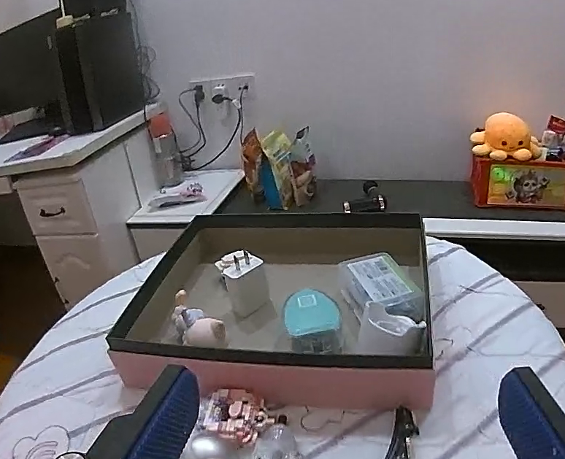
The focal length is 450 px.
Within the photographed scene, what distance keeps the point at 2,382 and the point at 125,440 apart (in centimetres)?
178.2

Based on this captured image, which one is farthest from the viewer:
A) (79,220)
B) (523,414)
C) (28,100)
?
(28,100)

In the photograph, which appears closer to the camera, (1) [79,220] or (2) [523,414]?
(2) [523,414]

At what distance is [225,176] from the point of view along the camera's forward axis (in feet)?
5.234

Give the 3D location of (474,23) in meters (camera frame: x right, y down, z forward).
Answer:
(0.574, -0.654, 1.205)

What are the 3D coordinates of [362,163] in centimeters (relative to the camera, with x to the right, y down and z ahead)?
(27.1, -23.0, 152.4)

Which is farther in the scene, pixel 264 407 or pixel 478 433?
pixel 264 407

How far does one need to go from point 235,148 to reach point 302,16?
528 millimetres

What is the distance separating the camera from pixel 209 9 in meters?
1.402

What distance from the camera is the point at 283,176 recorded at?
136.6cm

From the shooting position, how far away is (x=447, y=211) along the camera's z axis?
1265 millimetres

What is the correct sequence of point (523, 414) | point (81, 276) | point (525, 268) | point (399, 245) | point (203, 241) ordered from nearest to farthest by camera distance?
1. point (523, 414)
2. point (399, 245)
3. point (203, 241)
4. point (525, 268)
5. point (81, 276)

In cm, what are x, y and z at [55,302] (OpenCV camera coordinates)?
(-104.1, 31.0, 184.1)

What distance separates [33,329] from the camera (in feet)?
5.535

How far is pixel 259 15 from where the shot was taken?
1377 mm

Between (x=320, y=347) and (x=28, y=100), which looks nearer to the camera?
(x=320, y=347)

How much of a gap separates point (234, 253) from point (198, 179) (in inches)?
44.43

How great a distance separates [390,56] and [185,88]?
727mm

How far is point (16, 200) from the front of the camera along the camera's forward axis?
2.131 m

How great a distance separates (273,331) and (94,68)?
3.960ft

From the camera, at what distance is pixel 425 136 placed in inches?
55.97

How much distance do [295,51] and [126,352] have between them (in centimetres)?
125.7

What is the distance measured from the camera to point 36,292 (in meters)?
1.941
